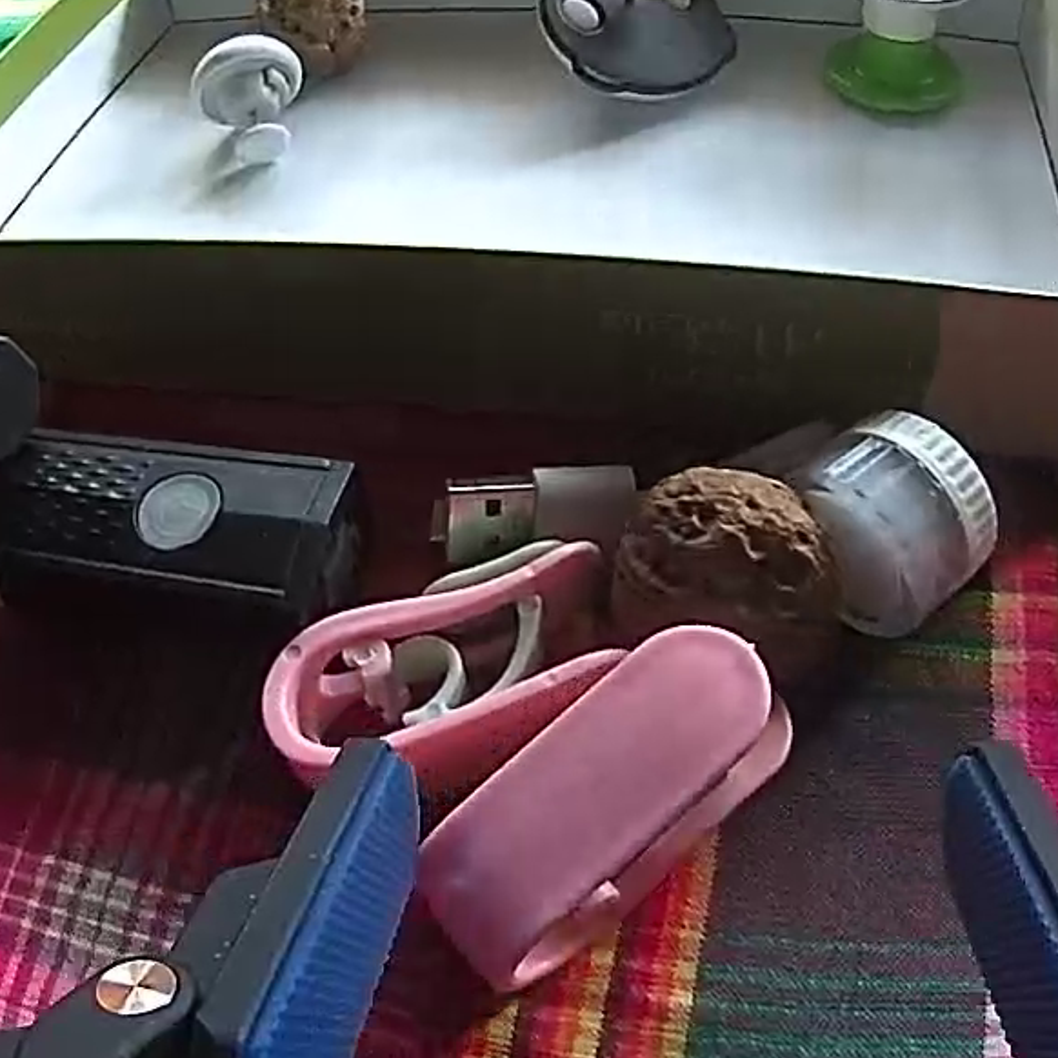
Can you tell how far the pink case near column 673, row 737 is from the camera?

around 12.5 centimeters

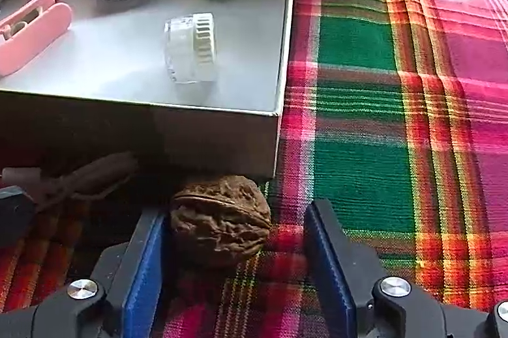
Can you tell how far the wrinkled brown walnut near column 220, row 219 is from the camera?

around 10.9 centimeters

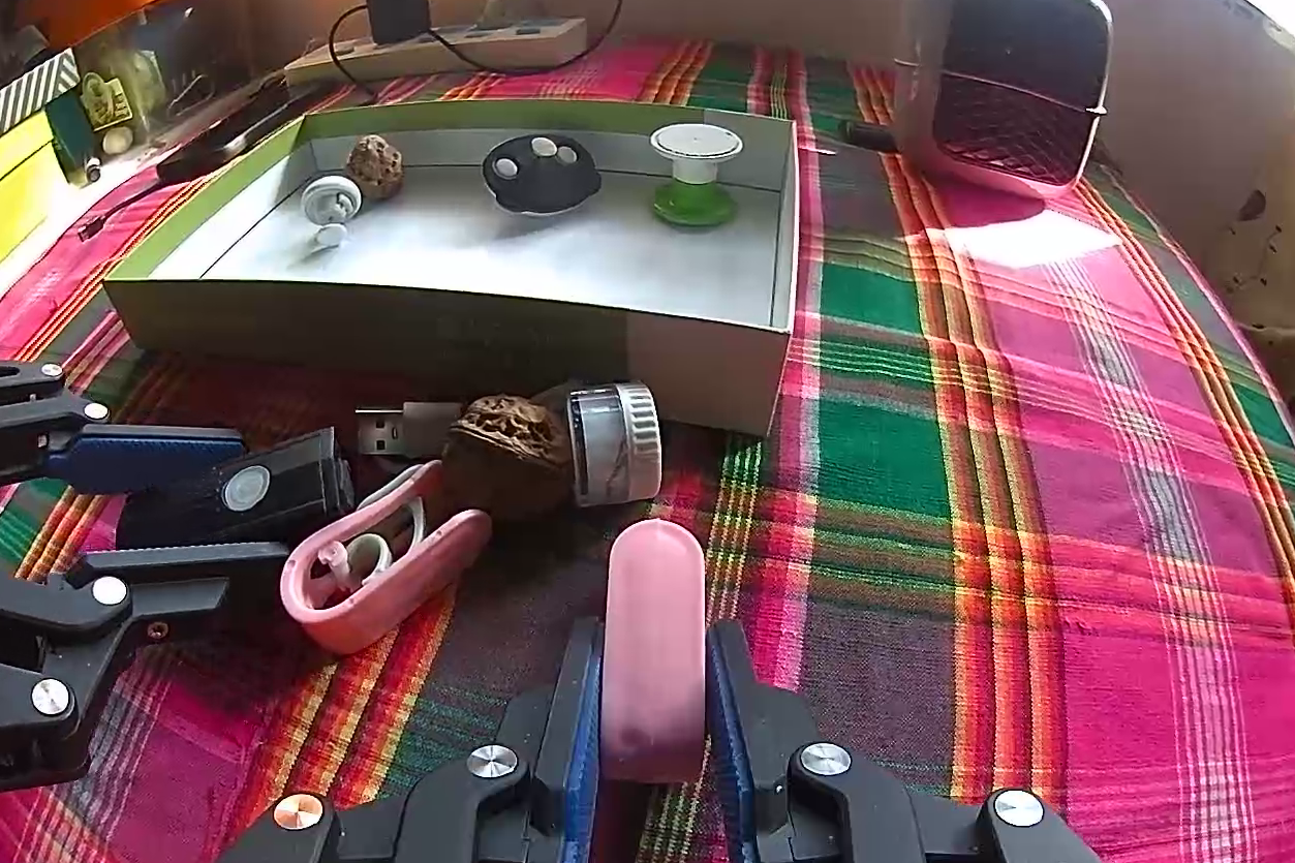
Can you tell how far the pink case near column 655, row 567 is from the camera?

around 11.4 centimeters

